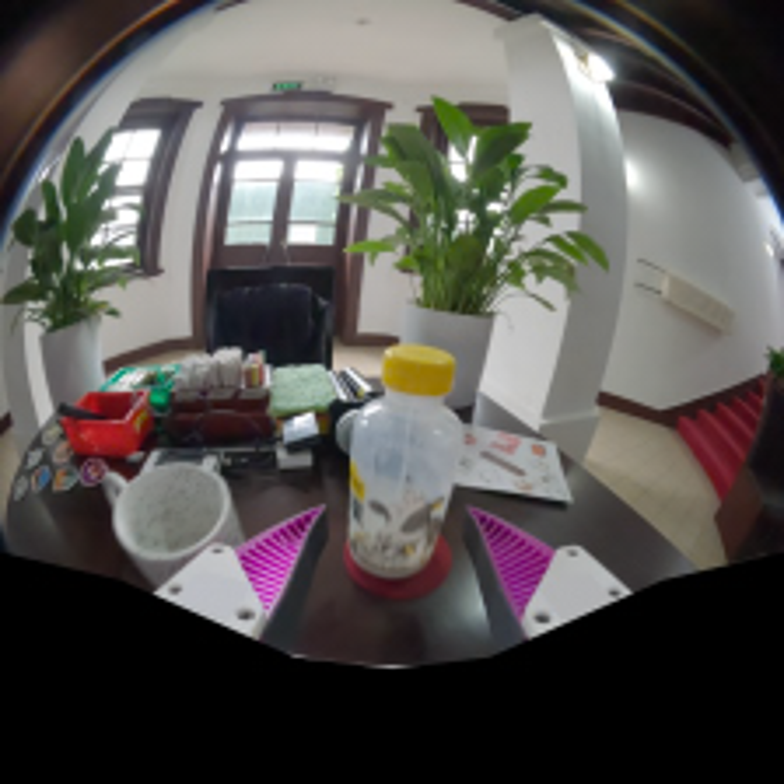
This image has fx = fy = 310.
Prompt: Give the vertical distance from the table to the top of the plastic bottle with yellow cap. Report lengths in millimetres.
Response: Around 171 millimeters.

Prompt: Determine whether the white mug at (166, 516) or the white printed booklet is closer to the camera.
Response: The white mug.

